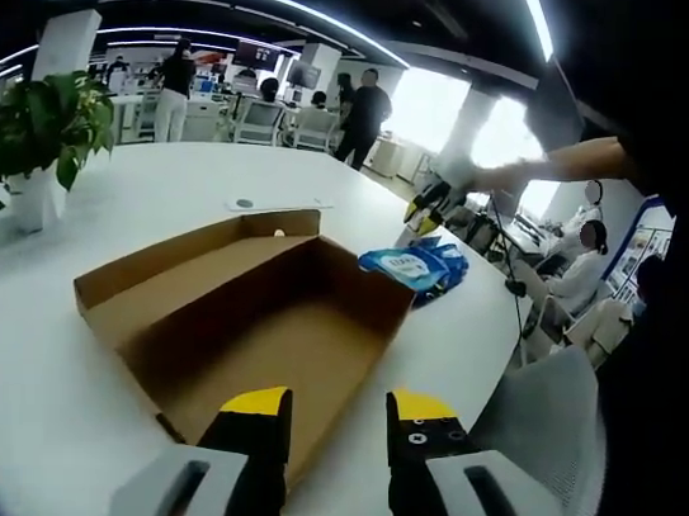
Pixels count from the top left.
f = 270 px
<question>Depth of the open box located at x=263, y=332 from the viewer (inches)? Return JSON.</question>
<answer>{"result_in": 11.9}</answer>
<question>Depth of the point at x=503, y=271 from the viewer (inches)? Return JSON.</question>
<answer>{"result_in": 67.8}</answer>
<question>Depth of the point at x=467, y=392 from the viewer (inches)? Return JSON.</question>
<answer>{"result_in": 12.9}</answer>
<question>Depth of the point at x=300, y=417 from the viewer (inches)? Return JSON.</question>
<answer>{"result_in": 9.0}</answer>
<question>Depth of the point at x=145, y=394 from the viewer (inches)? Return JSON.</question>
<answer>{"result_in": 4.6}</answer>
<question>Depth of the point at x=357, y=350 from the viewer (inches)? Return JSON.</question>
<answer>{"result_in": 13.0}</answer>
